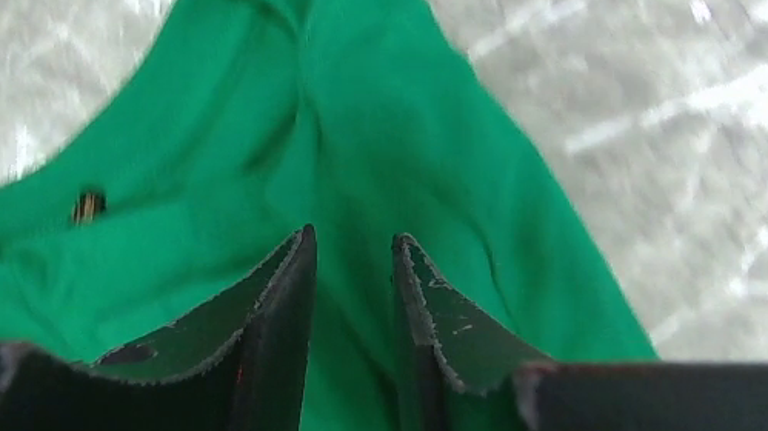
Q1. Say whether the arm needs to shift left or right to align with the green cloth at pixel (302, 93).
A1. From what I can see, left.

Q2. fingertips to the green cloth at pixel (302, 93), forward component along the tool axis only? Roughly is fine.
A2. The green cloth at pixel (302, 93): 0.05 m.

